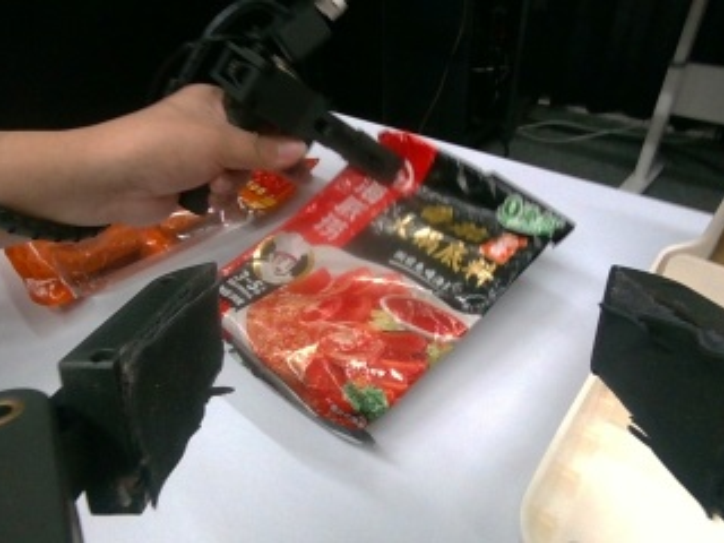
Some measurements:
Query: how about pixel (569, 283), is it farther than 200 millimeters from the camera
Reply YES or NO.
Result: YES
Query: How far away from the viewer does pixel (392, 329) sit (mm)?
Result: 274 millimeters
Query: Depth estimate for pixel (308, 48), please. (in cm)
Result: 29.5 centimeters
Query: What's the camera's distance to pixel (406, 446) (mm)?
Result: 255 millimeters
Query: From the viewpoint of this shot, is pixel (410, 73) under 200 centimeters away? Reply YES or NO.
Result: YES
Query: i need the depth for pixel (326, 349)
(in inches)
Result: 10.5 inches
